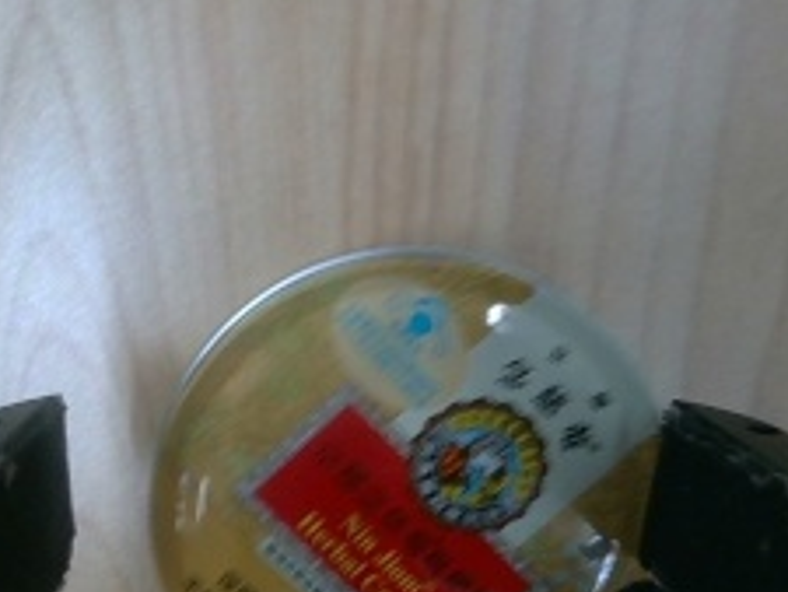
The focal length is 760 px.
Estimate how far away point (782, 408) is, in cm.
12.1
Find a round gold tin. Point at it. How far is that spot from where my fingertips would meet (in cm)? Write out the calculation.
Where the fingertips would meet: at (342, 453), depth ~ 11.2 cm
Round gold tin: at (408, 499), depth ~ 10.2 cm
Forward = object depth - fingertip depth = 10.2 - 11.2 = -1.0 cm
Right of the fingertips ~ 0.8 cm
Down from the fingertips ~ 0.6 cm
Distance = sqrt(forward**2 + right**2 + down**2) = sqrt((-1.0)**2 + 0.8**2 + 0.6**2) = 1.4 cm
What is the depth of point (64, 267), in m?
0.116
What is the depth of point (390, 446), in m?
0.101
